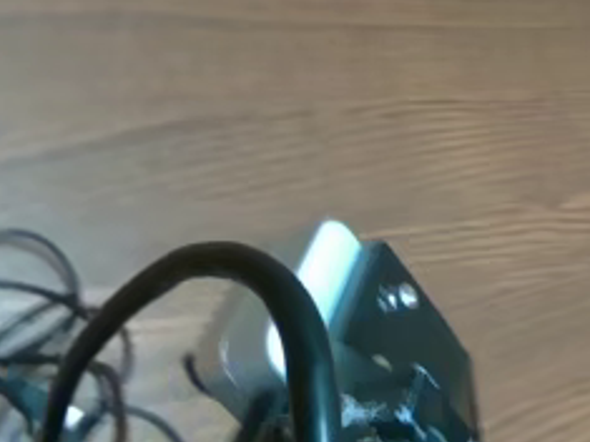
farther item, pixel (31, 126) vs pixel (500, 229) ... pixel (500, 229)
distance pixel (267, 21) to pixel (500, 229) (inches) ... 11.2
pixel (64, 214) z-depth (inches) ... 22.0
